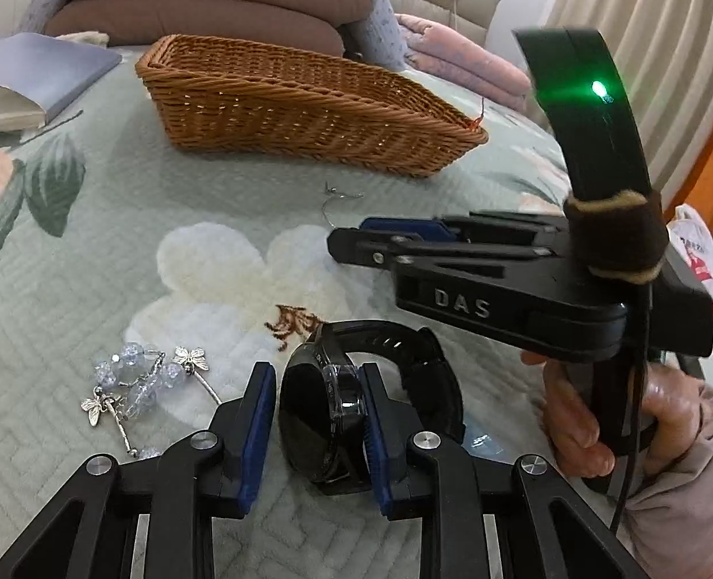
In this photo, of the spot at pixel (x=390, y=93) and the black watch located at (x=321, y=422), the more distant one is the spot at pixel (x=390, y=93).
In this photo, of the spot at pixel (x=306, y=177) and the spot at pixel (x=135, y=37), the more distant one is the spot at pixel (x=135, y=37).
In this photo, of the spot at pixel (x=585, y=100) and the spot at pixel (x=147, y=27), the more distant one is the spot at pixel (x=147, y=27).
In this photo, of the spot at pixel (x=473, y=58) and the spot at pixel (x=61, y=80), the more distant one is the spot at pixel (x=473, y=58).
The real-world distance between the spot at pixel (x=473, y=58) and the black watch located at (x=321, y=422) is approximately 151 centimeters.
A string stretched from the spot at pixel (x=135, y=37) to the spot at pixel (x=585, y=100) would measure 70 centimeters.
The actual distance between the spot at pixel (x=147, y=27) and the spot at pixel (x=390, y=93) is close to 47 centimeters.
